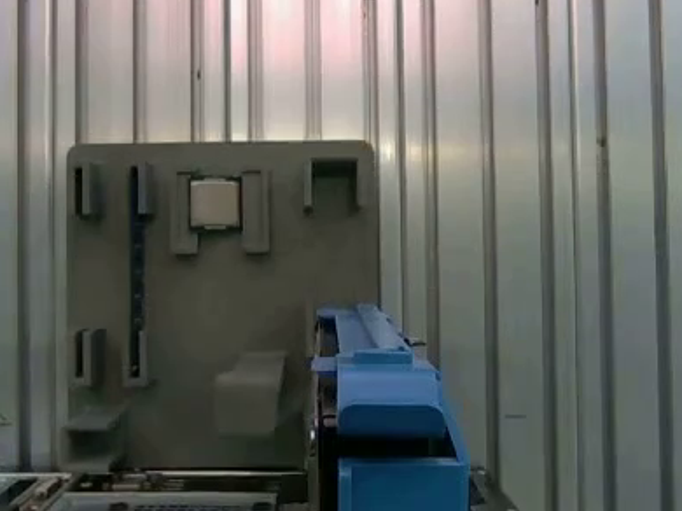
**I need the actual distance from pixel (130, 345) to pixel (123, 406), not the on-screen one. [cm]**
About 5.1 centimetres

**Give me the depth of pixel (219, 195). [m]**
About 0.457 metres

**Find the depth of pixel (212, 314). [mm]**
About 465 millimetres

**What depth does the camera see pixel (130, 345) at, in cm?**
About 43.9 centimetres

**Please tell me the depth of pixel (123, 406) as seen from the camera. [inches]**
About 18.2 inches

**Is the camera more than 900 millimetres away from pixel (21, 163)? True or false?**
False

